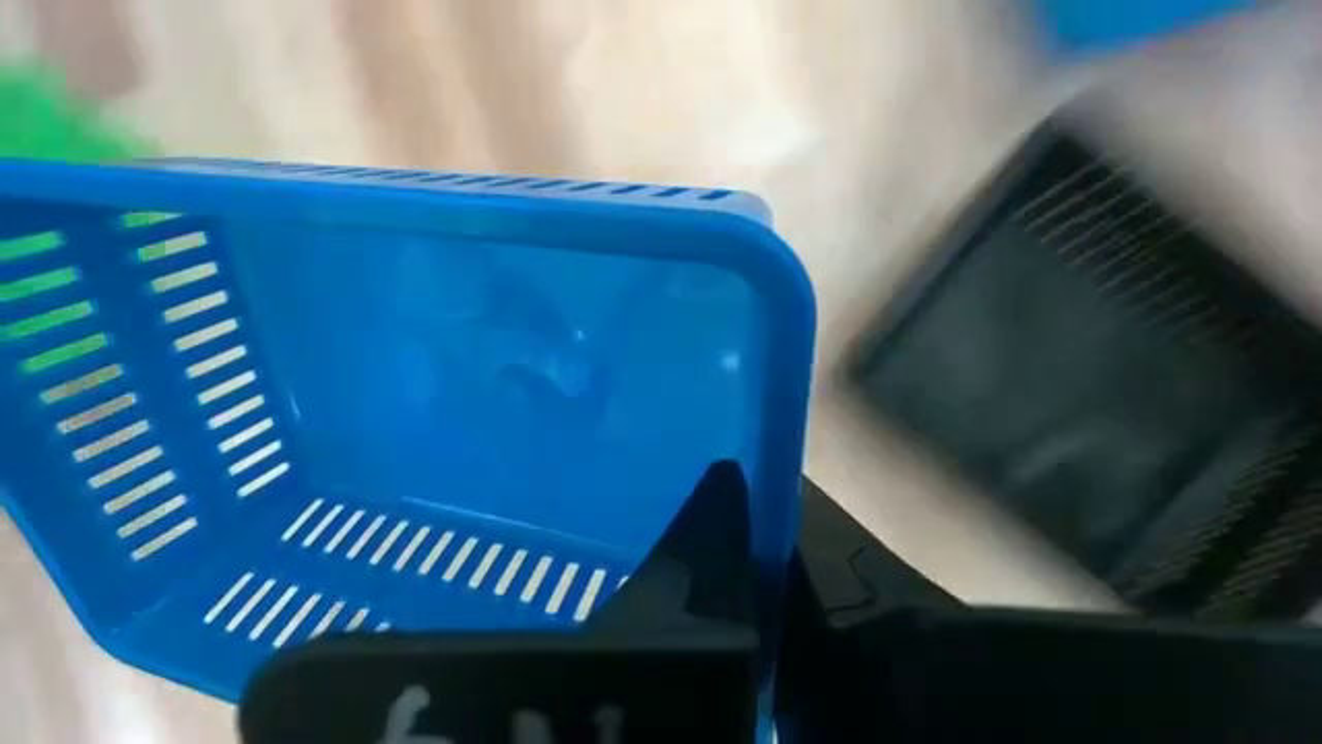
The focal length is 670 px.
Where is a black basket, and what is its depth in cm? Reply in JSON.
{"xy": [1085, 358], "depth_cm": 25.6}
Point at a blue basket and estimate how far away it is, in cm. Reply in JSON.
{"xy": [383, 389], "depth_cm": 16.3}
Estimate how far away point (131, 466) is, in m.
0.146
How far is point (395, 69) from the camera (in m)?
0.285
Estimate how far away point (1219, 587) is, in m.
0.235
